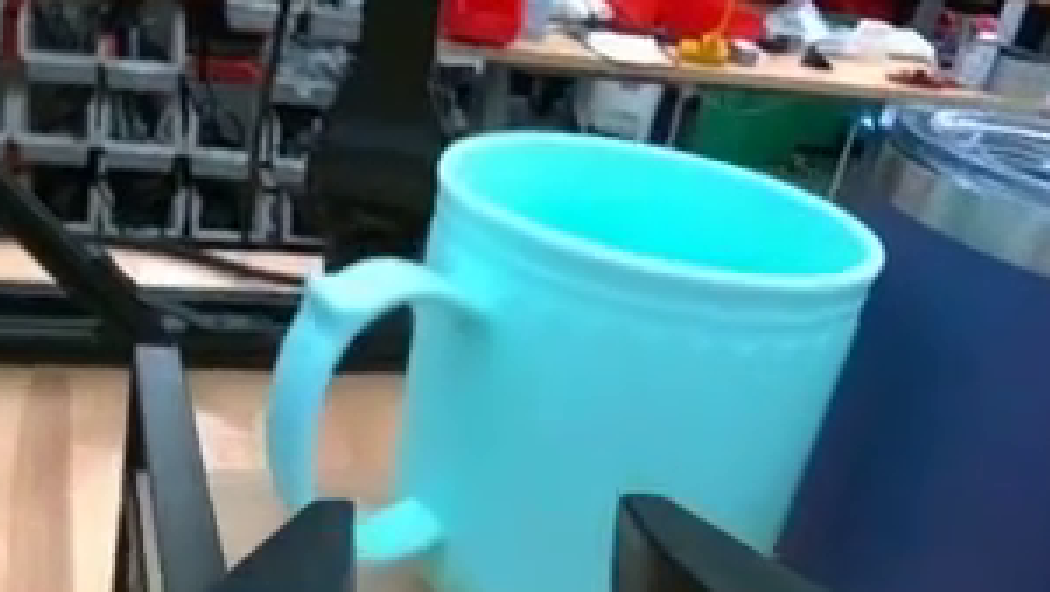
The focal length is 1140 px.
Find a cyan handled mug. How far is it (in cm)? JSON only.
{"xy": [635, 288], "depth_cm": 18.7}
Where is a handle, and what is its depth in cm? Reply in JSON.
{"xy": [386, 285], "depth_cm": 19.6}
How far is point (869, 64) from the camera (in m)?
2.70
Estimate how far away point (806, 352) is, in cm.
19.6
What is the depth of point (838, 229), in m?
0.22
